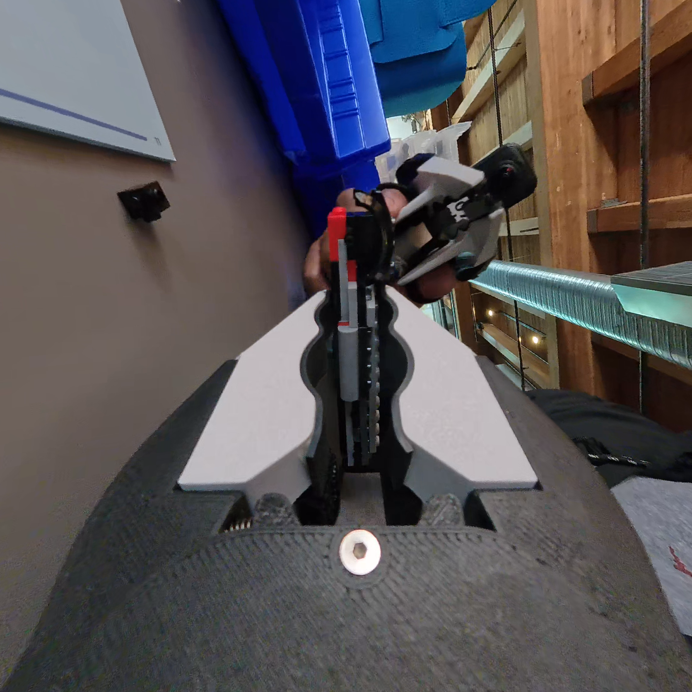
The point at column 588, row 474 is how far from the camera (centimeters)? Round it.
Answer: 6
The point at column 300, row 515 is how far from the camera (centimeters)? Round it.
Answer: 15
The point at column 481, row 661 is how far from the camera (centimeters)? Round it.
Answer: 4
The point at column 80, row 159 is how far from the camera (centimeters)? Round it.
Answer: 9
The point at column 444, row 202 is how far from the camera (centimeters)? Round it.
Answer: 18
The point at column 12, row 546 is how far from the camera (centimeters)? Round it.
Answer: 6
